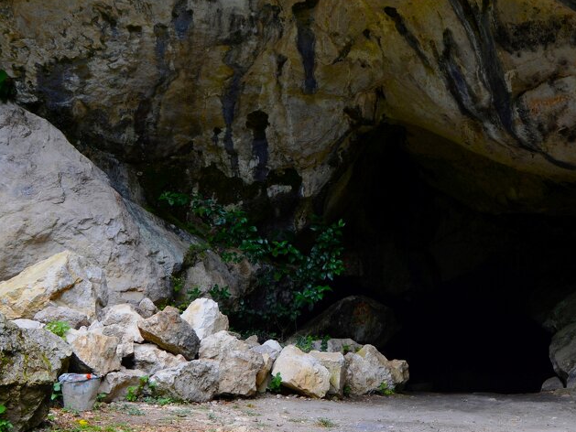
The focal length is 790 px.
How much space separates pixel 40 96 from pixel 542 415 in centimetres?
587

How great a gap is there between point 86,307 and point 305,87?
3876 mm

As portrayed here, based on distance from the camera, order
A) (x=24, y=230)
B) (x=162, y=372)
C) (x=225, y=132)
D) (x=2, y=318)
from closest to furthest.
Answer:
(x=2, y=318), (x=162, y=372), (x=24, y=230), (x=225, y=132)

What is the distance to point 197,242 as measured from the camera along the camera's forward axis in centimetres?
890

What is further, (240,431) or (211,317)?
(211,317)

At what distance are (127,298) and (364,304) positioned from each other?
13.2 ft

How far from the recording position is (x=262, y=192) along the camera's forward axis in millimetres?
9608

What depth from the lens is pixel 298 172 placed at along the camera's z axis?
971 centimetres

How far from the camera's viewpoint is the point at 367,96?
9.56m

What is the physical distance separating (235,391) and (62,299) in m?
1.62

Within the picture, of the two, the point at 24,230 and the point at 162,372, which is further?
the point at 24,230

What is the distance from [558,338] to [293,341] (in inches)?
161

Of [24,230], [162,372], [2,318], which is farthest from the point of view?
[24,230]

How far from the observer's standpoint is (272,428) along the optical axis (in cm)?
558

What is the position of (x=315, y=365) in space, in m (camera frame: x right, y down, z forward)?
(0.25, 1.35, 7.05)

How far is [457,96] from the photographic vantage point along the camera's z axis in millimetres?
8613

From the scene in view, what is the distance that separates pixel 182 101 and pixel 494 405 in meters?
4.68

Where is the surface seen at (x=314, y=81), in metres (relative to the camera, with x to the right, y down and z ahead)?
(0.31, -1.55, 9.16)

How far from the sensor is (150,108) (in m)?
8.84

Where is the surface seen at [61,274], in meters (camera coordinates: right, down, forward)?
(-1.87, 0.49, 6.63)

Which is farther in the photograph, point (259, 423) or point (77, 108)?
point (77, 108)

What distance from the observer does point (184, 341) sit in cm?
656

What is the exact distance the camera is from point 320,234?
31.1 feet
